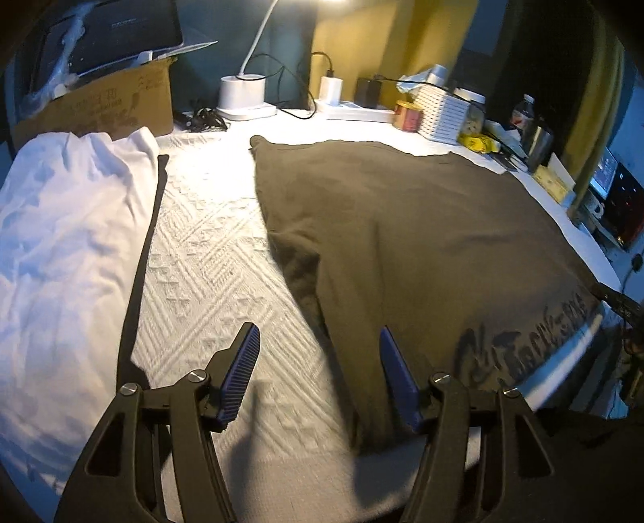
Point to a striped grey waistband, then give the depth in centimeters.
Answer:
I can't find the striped grey waistband in this picture.
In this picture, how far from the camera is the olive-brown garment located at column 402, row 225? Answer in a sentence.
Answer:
The distance from the camera to the olive-brown garment located at column 402, row 225 comes out to 20.7cm.
